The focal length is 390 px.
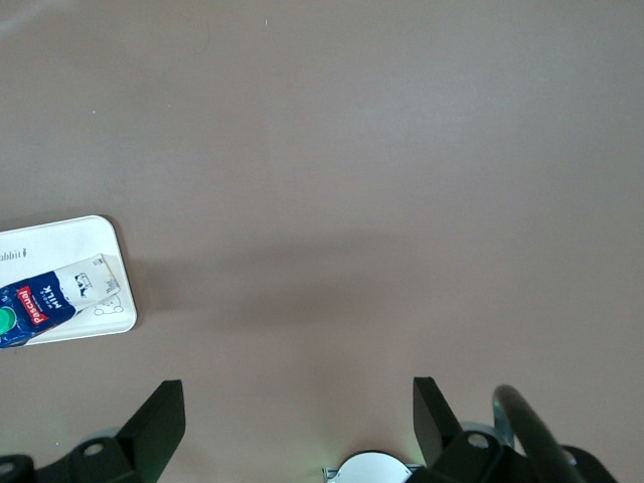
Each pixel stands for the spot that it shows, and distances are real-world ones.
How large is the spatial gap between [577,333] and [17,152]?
100.6 cm

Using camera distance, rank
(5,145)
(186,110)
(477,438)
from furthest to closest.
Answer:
(5,145) → (186,110) → (477,438)

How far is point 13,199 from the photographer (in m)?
0.701

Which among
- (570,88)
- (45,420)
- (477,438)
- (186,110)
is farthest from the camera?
(45,420)

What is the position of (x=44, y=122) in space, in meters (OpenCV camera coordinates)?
(-0.484, -0.209, 0.667)

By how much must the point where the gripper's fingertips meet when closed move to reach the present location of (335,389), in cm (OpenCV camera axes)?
(3.1, 20.4, 53.5)

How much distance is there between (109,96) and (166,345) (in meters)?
0.448

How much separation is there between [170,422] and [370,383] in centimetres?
59.9

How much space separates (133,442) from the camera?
0.113m

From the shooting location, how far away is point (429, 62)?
579 mm

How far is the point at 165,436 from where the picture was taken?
0.428ft

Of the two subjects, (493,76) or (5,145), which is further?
(5,145)

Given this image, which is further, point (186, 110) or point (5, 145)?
point (5, 145)

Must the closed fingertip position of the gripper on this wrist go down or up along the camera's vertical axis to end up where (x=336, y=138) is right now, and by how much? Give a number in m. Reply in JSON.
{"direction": "up", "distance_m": 0.225}

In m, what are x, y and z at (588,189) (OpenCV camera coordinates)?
(0.401, -0.081, 0.586)

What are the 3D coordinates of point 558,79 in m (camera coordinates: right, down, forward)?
(0.342, -0.238, 0.563)

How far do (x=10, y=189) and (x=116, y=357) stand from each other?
0.361m

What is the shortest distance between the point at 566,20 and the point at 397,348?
0.557 metres

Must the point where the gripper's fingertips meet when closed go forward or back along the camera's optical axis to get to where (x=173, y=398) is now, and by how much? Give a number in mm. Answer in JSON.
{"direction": "back", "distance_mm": 25}

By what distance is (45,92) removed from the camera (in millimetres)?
656

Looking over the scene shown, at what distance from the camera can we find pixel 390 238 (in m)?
0.636

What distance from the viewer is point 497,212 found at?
0.608 m

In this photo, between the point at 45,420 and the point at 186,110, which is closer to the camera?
the point at 186,110

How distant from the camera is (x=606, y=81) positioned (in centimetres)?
55.6

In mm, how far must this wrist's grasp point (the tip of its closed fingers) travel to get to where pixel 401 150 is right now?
506

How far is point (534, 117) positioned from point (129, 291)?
0.729 m

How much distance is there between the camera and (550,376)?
2.125ft
